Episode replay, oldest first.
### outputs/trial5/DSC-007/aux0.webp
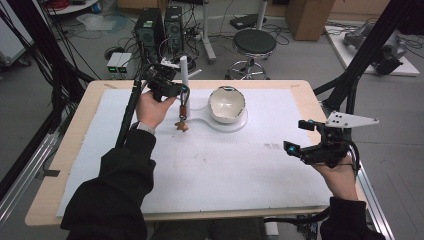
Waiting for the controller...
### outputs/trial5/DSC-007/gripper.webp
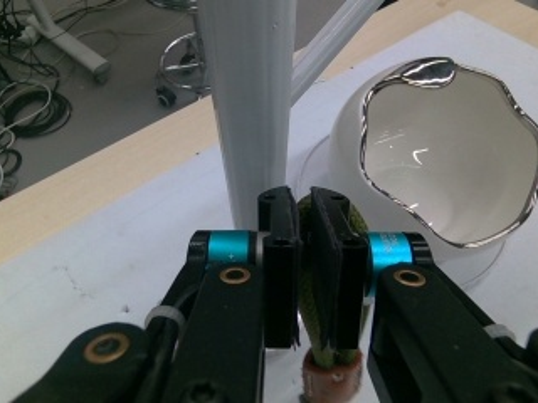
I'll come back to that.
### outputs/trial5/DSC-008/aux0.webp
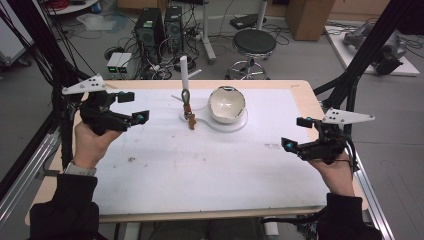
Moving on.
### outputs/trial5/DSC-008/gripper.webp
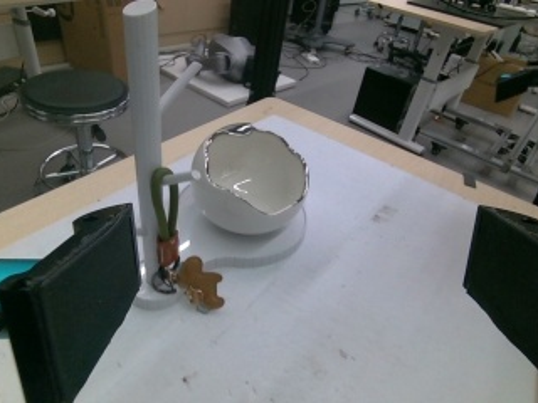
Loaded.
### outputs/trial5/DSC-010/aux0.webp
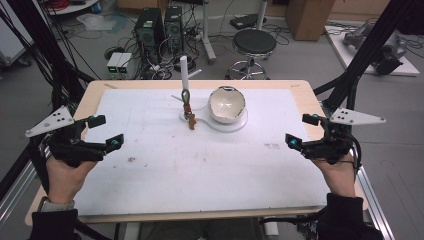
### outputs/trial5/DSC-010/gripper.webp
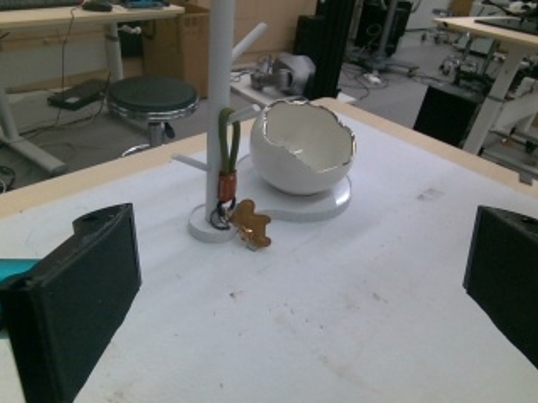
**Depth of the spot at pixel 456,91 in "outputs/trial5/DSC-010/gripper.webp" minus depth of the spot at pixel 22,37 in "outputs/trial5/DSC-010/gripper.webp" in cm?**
45.7

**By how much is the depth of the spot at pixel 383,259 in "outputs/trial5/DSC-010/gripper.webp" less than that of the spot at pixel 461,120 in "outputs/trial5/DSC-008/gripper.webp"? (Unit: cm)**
212.2

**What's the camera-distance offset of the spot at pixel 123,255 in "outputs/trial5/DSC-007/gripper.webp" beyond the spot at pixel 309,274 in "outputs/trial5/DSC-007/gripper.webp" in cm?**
18.9

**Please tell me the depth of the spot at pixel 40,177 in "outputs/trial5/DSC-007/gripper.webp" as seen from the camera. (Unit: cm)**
112.8

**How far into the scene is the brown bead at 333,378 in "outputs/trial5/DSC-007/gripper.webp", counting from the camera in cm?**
8.9

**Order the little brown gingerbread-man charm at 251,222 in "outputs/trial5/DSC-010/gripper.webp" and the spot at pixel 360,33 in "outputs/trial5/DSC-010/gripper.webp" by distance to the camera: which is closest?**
little brown gingerbread-man charm at 251,222 in "outputs/trial5/DSC-010/gripper.webp"

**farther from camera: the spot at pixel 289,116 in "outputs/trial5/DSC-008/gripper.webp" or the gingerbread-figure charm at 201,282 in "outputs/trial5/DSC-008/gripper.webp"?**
spot at pixel 289,116 in "outputs/trial5/DSC-008/gripper.webp"

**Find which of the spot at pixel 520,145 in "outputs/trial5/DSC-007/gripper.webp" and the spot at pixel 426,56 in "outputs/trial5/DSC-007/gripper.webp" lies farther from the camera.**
spot at pixel 426,56 in "outputs/trial5/DSC-007/gripper.webp"

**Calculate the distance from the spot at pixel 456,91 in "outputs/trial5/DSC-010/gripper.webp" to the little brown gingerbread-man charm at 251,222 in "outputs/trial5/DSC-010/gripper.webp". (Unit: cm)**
217.2

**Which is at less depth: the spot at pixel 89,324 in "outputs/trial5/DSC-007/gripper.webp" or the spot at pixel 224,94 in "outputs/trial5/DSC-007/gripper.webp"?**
spot at pixel 224,94 in "outputs/trial5/DSC-007/gripper.webp"

